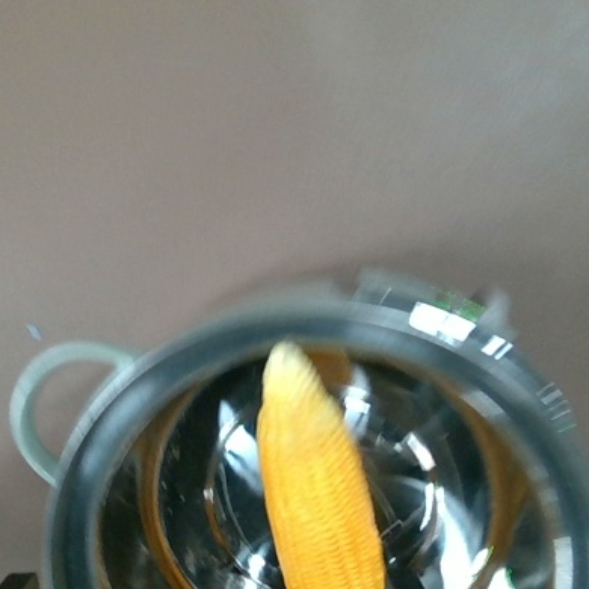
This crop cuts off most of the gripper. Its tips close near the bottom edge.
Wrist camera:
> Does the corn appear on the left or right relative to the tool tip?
right
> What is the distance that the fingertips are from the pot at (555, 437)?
approximately 0.144m
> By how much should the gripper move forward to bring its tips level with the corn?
approximately 0.081m
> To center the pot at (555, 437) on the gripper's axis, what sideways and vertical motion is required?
right: 0.128m, then up: 0.024m
